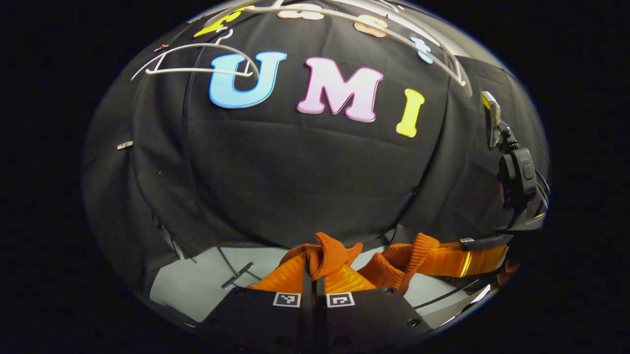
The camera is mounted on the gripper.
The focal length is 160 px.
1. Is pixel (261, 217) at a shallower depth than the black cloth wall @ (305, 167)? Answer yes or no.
no
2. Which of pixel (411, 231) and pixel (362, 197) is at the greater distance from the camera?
pixel (411, 231)
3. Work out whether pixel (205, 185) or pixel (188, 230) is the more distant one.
pixel (188, 230)
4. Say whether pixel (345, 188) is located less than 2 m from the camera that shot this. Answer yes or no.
yes
